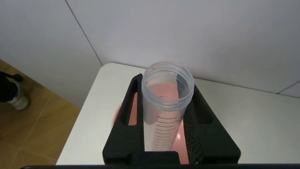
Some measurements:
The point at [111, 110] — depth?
about 32.2 centimeters

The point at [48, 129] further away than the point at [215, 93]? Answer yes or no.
yes

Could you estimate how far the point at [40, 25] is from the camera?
about 30.7 centimeters

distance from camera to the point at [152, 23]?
about 23.6 centimeters

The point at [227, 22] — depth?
about 20.0 centimeters

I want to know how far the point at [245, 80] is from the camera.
about 30.0 centimeters

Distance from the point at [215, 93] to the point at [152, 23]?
about 19.4 centimeters

